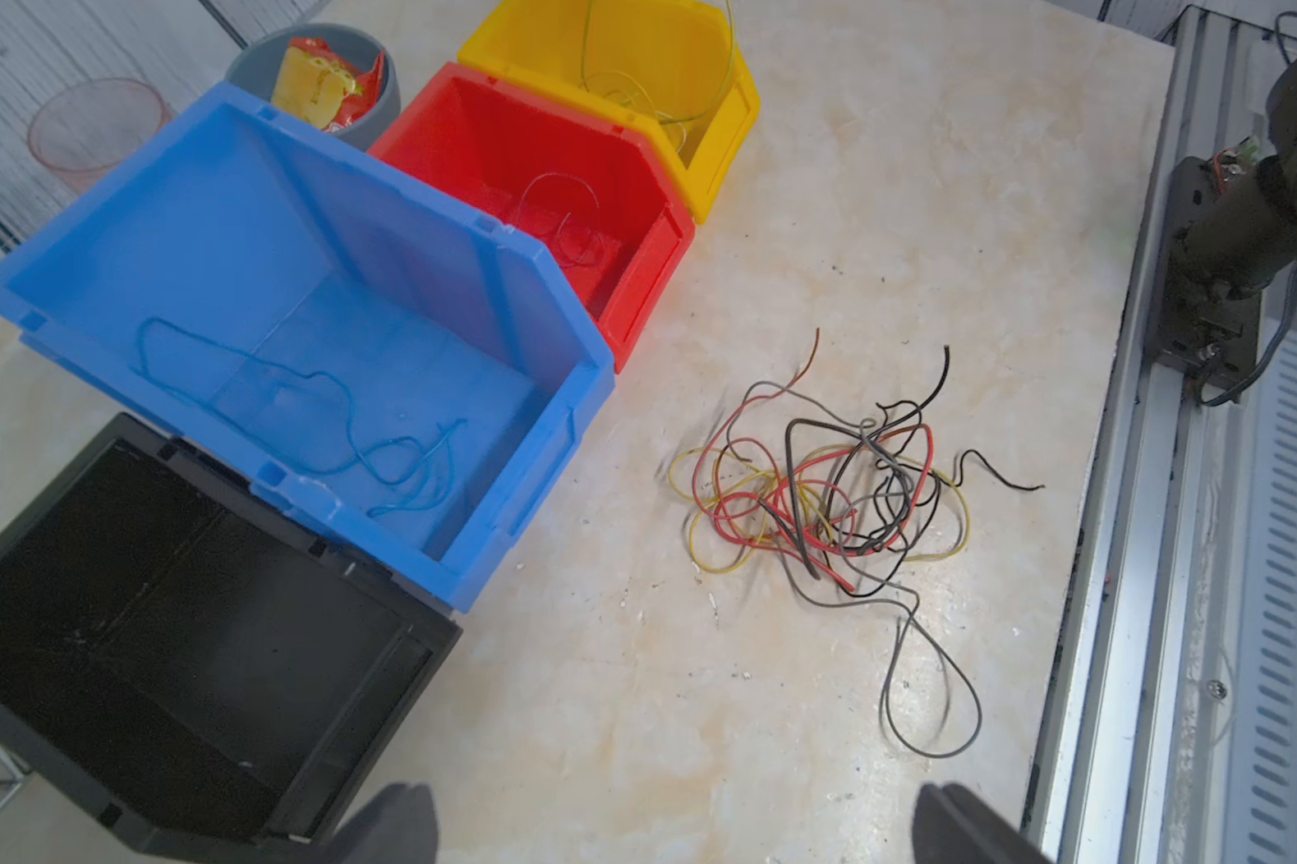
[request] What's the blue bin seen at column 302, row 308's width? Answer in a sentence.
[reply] The real width of the blue bin seen at column 302, row 308 is roughly 6 in.
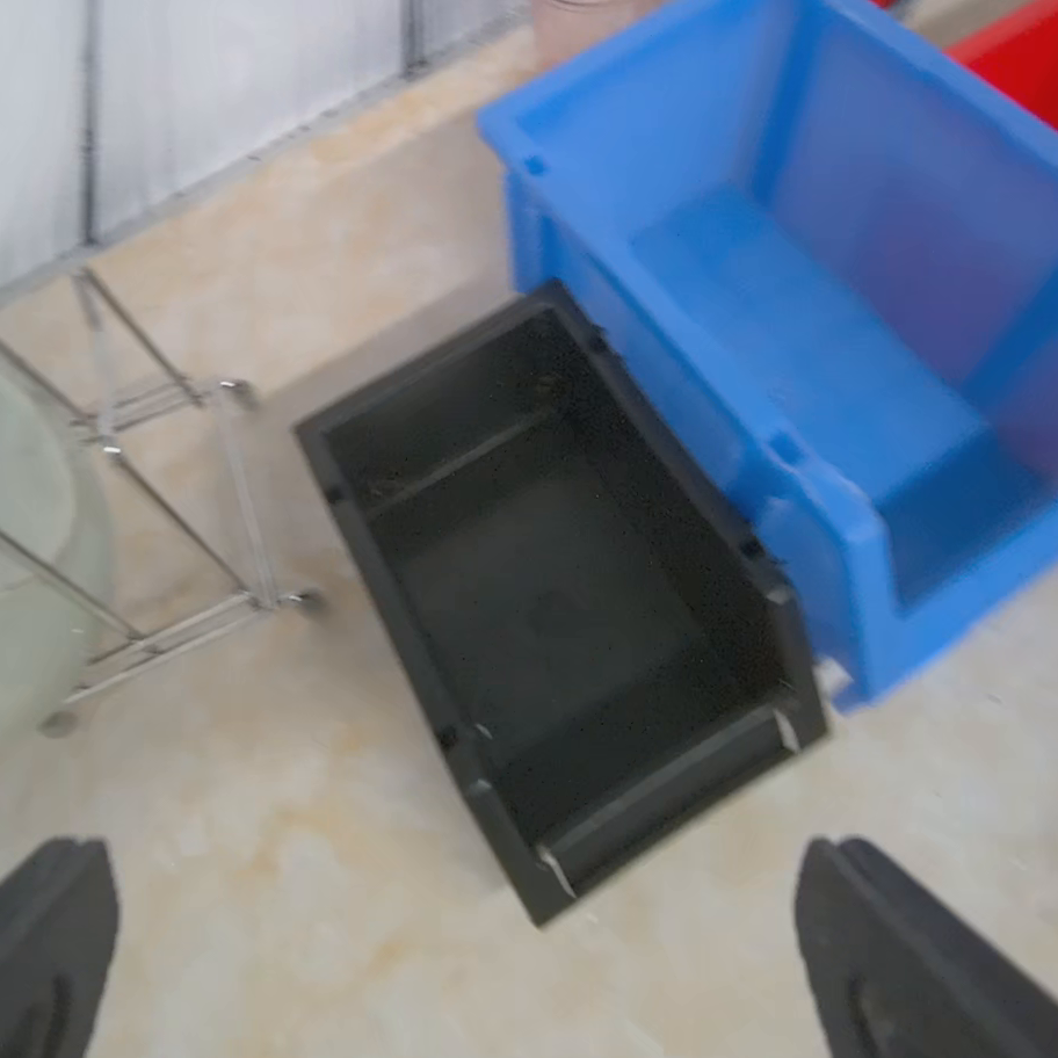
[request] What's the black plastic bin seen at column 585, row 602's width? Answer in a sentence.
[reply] The real width of the black plastic bin seen at column 585, row 602 is roughly 4 in.
